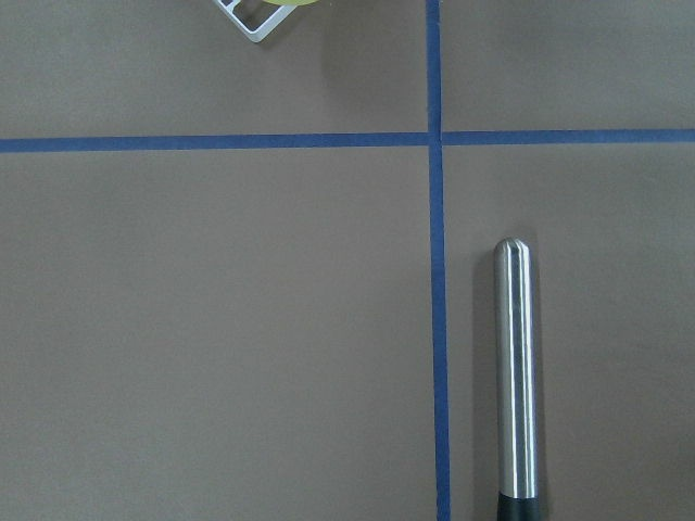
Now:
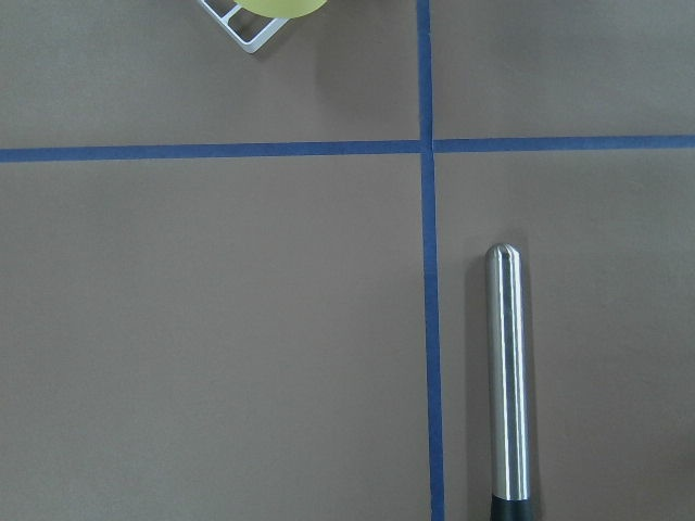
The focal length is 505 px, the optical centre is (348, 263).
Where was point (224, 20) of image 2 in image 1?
[229, 8]
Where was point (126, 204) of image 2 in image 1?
[129, 196]
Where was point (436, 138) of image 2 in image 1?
[444, 130]
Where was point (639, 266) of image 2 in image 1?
[649, 262]
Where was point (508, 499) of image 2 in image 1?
[515, 497]
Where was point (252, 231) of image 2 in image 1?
[257, 224]
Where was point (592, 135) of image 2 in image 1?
[603, 128]
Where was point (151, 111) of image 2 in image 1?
[154, 101]
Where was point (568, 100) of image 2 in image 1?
[579, 92]
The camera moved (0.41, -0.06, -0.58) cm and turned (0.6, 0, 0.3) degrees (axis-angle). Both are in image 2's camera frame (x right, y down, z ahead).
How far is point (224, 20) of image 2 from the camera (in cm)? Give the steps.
Match in image 1: (229, 8)
Lens distortion: small
Corrected for the turn = (229, 8) rotated by (-0.6, 0, -0.3) degrees = (228, 15)
Shift in y = 15 - 20 = -5 px, too small to triangulate
Depth by eye: about 36.5 cm
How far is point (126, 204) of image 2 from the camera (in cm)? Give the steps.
Match in image 1: (129, 196)
Lens distortion: small
Corrected for the turn = (129, 196) rotated by (-0.6, 0, -0.3) degrees = (129, 203)
Shift in x = 129 - 126 = 3 px, too small to triangulate
Depth by eye: about 36.9 cm
